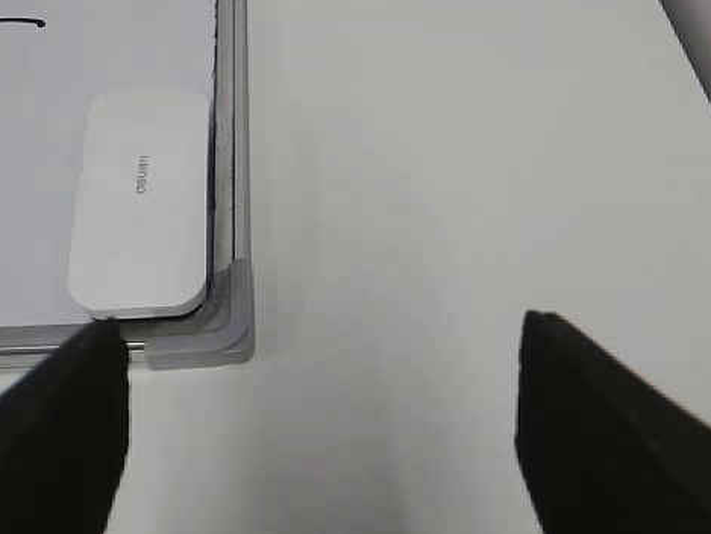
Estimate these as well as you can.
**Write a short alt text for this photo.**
A small whiteboard with an eraser resting on it lies on a pale surface, seen between two dark gripper fingers.

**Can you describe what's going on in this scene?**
A framed board lies on a plain, pale surface at the upper left, with a rounded rectangular object resting near its corner. Two dark, blurry gripper fingers reach in from the lower left and lower right. The rest of the surface is mostly empty.

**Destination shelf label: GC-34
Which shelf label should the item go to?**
GC-34

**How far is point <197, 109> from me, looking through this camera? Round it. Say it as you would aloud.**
thirty-seven centimetres

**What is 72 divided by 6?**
12

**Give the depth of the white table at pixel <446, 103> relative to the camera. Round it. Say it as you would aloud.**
forty-three centimetres

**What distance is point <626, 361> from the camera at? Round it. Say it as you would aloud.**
thirty-five centimetres

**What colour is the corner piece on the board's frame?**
The corner piece is grey.

